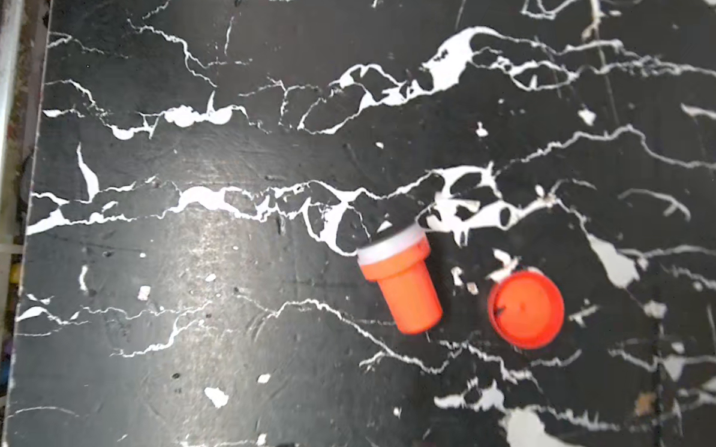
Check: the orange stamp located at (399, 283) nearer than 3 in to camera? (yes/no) no
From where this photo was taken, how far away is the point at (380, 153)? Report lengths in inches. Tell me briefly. Approximately 6.4 in.
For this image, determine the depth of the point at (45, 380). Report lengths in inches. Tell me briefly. That's 6.3 in.
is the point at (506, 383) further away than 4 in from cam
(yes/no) yes
